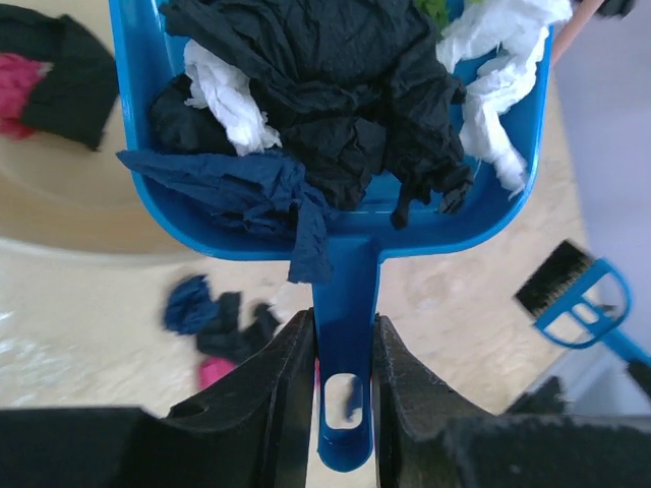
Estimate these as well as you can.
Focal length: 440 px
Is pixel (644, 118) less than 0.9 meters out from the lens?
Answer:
Yes.
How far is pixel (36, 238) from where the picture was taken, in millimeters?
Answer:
About 351 millimeters.
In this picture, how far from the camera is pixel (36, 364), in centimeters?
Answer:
About 35.5 centimeters.
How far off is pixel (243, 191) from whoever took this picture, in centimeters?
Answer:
About 11.4 centimeters.
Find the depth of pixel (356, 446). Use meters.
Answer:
About 0.134 meters.
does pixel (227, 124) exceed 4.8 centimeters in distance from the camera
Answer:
Yes.
